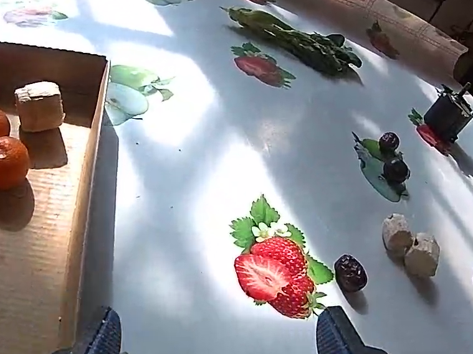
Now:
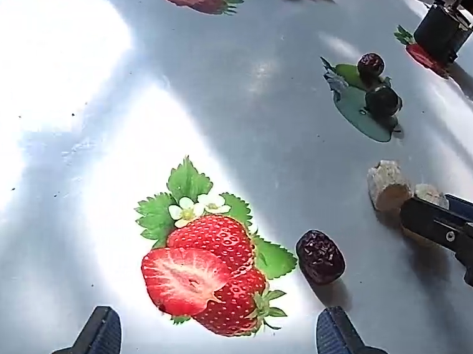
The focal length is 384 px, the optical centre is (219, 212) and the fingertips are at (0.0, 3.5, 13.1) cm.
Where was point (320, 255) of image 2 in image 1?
[351, 270]
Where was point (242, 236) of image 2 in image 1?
[299, 254]
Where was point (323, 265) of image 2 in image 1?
[354, 277]
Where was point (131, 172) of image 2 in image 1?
[224, 199]
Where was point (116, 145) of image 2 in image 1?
[212, 177]
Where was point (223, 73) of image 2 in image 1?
[283, 135]
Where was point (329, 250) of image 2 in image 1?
[357, 268]
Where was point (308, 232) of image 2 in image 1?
[344, 255]
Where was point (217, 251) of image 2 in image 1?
[283, 261]
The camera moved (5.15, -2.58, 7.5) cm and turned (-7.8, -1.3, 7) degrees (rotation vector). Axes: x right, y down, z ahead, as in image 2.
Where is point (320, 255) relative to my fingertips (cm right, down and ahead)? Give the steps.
In image 1: (351, 270)
Lens distortion: small
With the camera's turn undone = (351, 270) rotated by (7.8, 1.3, -7) degrees = (363, 201)
Parallax in y = 201 − 255 = -54 px
Pixels from centre = 201 − 212 = -11 px
Depth = (focal length × move down − pixels from centre × move ahead) ÷ parallax = (384 × (-2.58) − (-11) × 7.5) ÷ (-54) = (-990.72 − (-82.5)) ÷ (-54) = -908.22 ÷ (-54) = 16.8 cm
Right of the camera = (x − centre x) × depth ÷ focal length = (320 − 219) × 16.8 ÷ 384 = 4.4 cm
Down from the camera = (y − centre y) × depth ÷ focal length = (255 − 212) × 16.8 ÷ 384 = 1.9 cm
From the fingertips = (right, down, depth) − fingertips = (4.4, 1.9, 16.8) − (0.0, 3.5, 13.1) = (4.4, -1.6, 3.7) cm
Would closing now pinch that exact spot? no
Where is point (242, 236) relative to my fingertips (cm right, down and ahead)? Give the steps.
In image 1: (299, 254)
Lens distortion: small
With the camera's turn undone = (299, 254) rotated by (7.8, 1.3, -7) degrees = (309, 191)
Parallax in x = 309 − 242 = 67 px
Pixels from centre = 309 − 219 = 90 px
Depth = (focal length × move right − pixels from centre × move ahead) ÷ parallax = (384 × 5.15 − 90 × 7.5) ÷ 67 = (1977.6 − 675) ÷ 67 = 1302.6 ÷ 67 = 19.4 cm
Right of the camera = (x − centre x) × depth ÷ focal length = (242 − 219) × 19.4 ÷ 384 = 1.2 cm
Down from the camera = (y − centre y) × depth ÷ focal length = (236 − 212) × 19.4 ÷ 384 = 1.2 cm
From the fingertips = (right, down, depth) − fingertips = (1.2, 1.2, 19.4) − (0.0, 3.5, 13.1) = (1.2, -2.3, 6.3) cm
Would closing now pinch that exact spot? no
